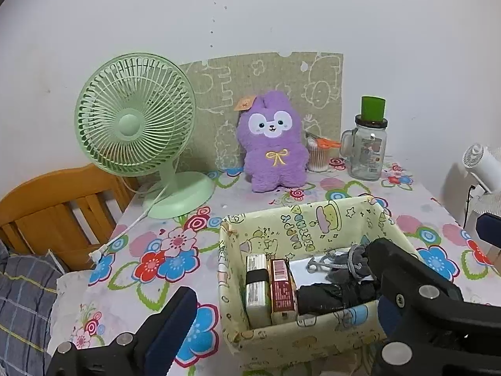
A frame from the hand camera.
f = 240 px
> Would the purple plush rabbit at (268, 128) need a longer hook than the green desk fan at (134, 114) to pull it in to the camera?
yes
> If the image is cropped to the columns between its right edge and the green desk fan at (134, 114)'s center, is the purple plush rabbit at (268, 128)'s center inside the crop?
yes
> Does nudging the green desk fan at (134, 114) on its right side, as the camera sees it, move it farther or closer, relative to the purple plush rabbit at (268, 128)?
farther
